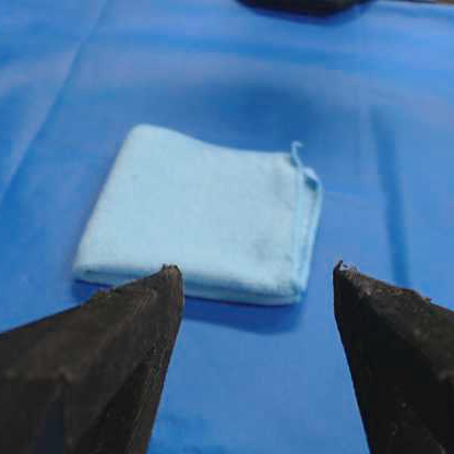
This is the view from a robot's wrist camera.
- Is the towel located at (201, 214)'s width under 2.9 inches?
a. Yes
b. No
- b
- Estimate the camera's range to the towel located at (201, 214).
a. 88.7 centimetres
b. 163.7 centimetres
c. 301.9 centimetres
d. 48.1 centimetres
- d
